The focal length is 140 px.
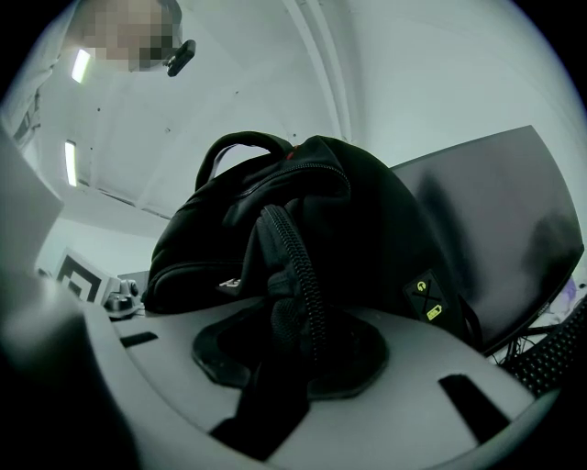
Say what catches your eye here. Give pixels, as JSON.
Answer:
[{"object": "backpack", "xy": [367, 221]}, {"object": "thinner strap", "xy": [293, 266]}]

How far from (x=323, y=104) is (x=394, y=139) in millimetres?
1218

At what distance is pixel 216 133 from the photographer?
1760 mm

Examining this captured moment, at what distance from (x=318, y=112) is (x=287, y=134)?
63.1 cm

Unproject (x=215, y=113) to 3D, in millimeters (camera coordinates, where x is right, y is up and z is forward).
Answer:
(-1117, 1689, 1445)

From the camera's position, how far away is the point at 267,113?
1667 millimetres

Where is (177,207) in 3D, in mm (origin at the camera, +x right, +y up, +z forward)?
(-3212, 696, 3136)

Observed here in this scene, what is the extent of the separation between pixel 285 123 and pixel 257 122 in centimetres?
45.0

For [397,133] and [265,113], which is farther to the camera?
[265,113]

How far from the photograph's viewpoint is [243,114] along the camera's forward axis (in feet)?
5.228

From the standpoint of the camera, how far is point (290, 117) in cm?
178.4

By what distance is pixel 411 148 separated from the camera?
1.036 meters

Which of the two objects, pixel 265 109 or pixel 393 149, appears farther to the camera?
pixel 265 109

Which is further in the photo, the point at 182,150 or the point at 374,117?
the point at 182,150

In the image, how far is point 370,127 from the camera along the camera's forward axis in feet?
4.722

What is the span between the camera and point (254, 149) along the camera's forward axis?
2253mm

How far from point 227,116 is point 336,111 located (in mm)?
1515

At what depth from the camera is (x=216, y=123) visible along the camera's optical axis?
160.1 cm
